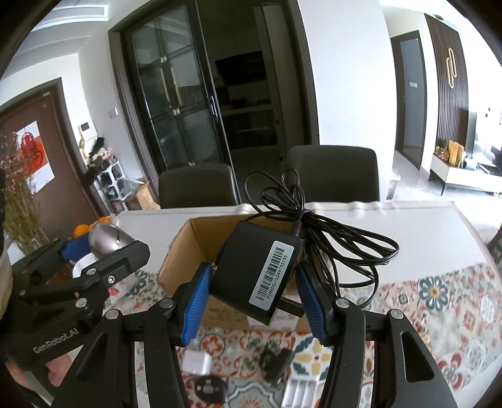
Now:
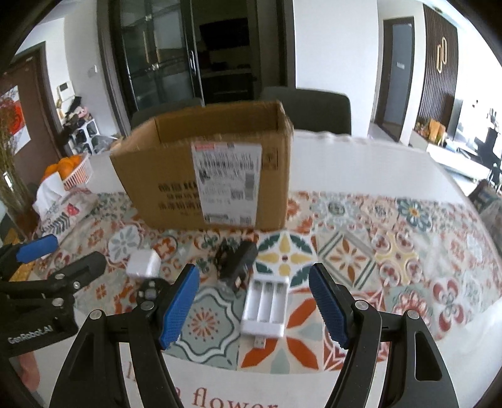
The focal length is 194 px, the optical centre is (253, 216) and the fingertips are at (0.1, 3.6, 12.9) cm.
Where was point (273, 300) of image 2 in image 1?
[305, 392]
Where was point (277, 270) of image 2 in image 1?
[310, 368]
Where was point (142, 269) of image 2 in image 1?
[197, 369]
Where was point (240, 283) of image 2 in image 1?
[280, 380]
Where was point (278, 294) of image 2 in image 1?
[309, 387]
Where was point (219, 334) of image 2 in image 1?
out of view
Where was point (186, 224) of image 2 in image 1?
[232, 328]
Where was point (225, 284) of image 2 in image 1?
[269, 384]
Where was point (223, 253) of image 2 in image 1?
[266, 355]
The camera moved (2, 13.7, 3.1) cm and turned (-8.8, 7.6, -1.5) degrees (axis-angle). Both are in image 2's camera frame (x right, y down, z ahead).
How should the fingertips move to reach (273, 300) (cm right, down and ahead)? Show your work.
Same point in image 1: (305, 392)
Lens distortion: too large to triangulate
Estimated depth ≈ 21.1 cm
Right of the camera ≈ 2.3 cm
Down from the camera ≈ 9.9 cm
Offset = (right, down, depth) - fingertips = (2.3, 9.9, 21.1) - (0.1, 3.6, 12.9) = (2.2, 6.3, 8.2) cm
Between the fingers? no
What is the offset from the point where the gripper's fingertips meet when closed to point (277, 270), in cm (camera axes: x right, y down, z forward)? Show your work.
Same point in image 1: (310, 368)
Lens distortion: too large to triangulate
Estimated depth ≈ 24.6 cm
Right of the camera ≈ 3.1 cm
Down from the camera ≈ 7.1 cm
Offset = (right, down, depth) - fingertips = (3.1, 7.1, 24.6) - (0.1, 3.6, 12.9) = (3.0, 3.5, 11.7) cm
Between the fingers? no
